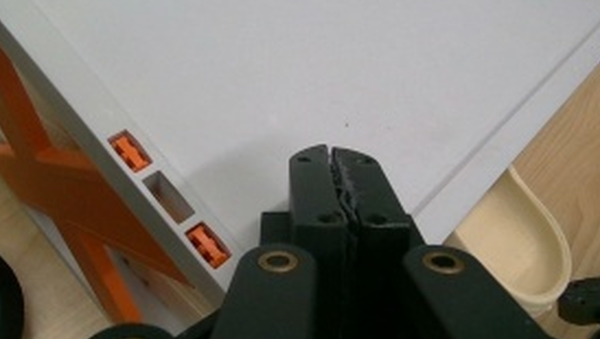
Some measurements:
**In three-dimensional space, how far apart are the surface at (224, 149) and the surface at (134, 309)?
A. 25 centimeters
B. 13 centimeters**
B

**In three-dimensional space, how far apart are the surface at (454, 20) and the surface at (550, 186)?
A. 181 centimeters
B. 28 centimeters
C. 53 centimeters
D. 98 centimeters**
B

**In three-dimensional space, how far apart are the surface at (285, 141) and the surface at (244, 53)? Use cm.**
3 centimeters

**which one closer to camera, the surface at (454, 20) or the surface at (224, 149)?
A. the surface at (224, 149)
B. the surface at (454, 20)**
A

